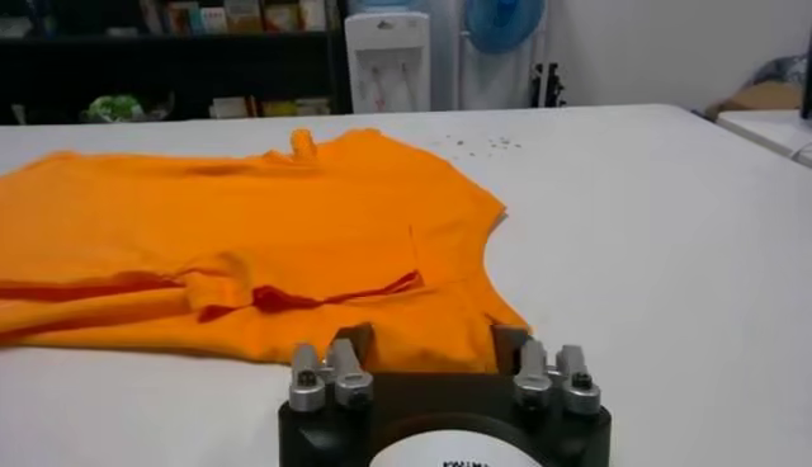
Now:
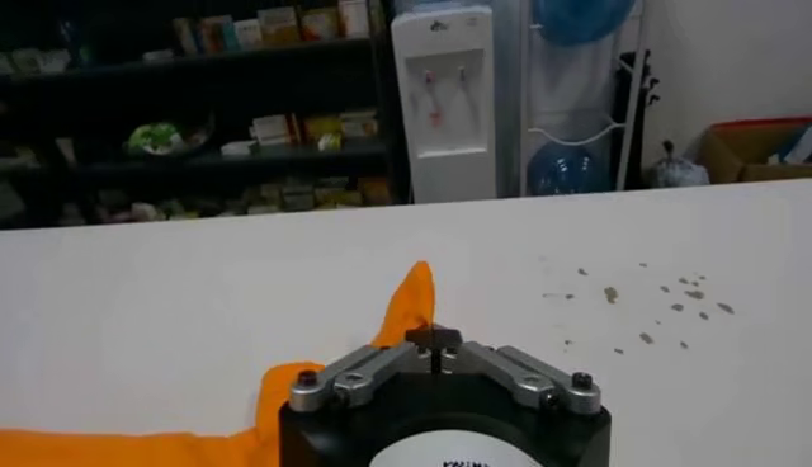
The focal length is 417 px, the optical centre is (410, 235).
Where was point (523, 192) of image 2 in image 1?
hidden
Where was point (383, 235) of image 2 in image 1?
[327, 126]
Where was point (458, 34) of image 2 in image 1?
[401, 33]
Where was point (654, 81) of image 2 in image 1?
[560, 88]
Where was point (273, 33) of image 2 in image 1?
[237, 21]
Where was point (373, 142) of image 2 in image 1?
hidden
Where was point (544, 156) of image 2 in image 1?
hidden
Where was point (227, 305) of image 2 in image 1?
[221, 151]
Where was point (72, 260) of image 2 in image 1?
[94, 138]
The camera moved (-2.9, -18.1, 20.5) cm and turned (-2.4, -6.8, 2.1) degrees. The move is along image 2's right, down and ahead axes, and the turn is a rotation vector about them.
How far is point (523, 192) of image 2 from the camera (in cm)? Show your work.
Match in image 1: hidden, so can't triangulate
Estimated depth ≈ 160.2 cm
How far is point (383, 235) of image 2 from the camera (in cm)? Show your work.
Match in image 1: (327, 126)
Lens distortion: small
With the camera's turn undone = (327, 126) rotated by (2.4, 6.8, -2.1) degrees = (373, 111)
Shift in y = 111 - 235 = -124 px
Pixels from centre = 111 - 235 = -124 px
Depth = (focal length * move down - pixels from centre * move ahead) / shift = (417 * (-18.1) - (-124) * 20.5) / (-124) = (-7547.7 - (-2542)) / (-124) = -5005.7 / (-124) = 40.4 cm
